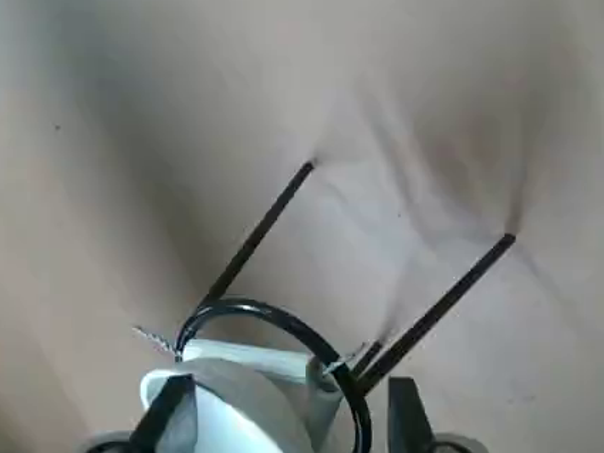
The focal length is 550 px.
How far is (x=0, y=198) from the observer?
0.462 metres

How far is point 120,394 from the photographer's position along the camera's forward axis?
49.7 cm

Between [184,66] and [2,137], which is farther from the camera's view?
[2,137]

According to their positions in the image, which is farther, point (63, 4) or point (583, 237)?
point (63, 4)

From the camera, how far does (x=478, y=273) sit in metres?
0.267

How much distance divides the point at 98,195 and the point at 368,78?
22.8cm

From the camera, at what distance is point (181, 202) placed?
0.360 m

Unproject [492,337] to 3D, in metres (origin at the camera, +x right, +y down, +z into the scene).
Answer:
(0.100, 0.058, 0.287)

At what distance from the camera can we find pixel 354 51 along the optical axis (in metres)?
0.260

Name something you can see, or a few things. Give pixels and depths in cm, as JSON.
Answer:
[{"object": "clay triangle", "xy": [243, 357], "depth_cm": 19.0}, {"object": "white cup", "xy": [240, 442], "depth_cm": 16.4}]

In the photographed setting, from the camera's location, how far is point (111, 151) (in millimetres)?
373

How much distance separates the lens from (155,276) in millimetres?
404

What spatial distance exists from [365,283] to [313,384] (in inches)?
5.41

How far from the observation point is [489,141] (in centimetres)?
24.6

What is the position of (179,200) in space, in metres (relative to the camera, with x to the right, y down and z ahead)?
(-0.079, -0.017, 0.360)

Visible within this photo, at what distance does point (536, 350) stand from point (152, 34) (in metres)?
0.271

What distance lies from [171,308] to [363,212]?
0.186 meters

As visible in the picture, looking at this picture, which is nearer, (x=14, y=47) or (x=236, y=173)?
(x=236, y=173)
